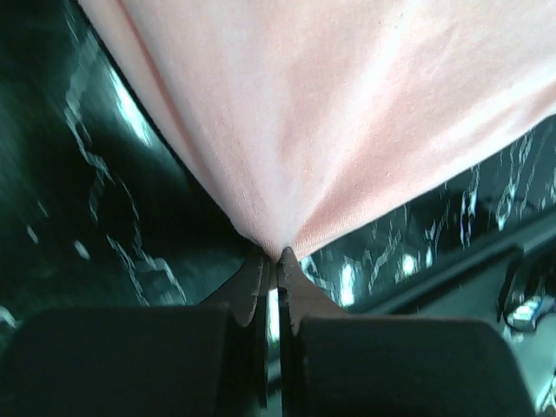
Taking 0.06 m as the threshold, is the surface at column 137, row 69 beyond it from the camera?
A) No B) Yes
B

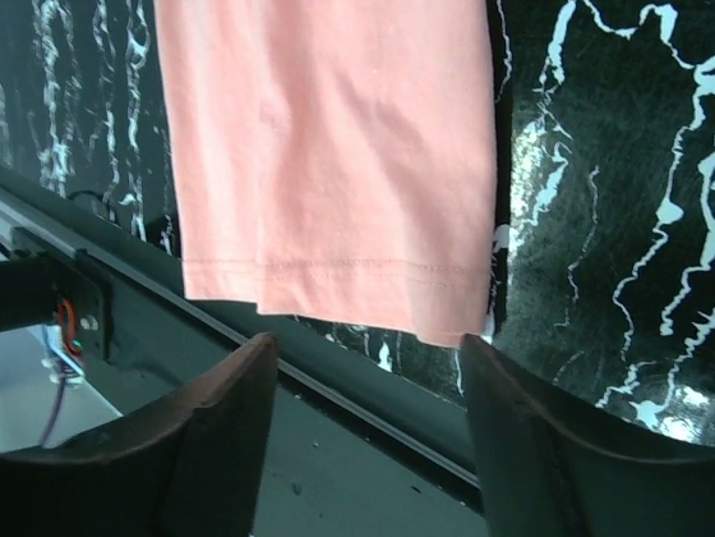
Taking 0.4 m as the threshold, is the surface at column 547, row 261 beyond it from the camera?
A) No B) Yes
A

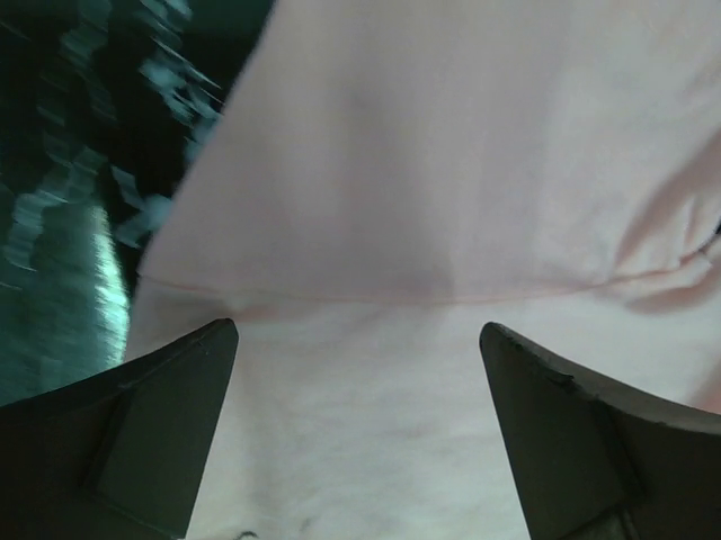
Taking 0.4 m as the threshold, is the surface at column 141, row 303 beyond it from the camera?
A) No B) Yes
A

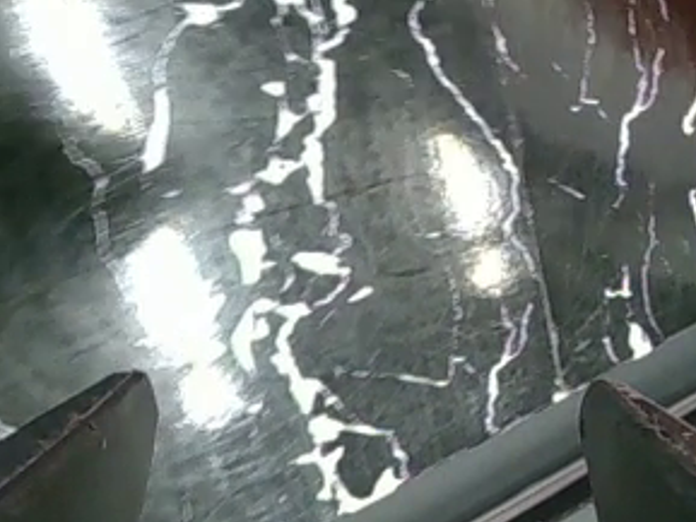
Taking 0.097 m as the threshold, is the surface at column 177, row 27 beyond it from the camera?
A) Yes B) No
A

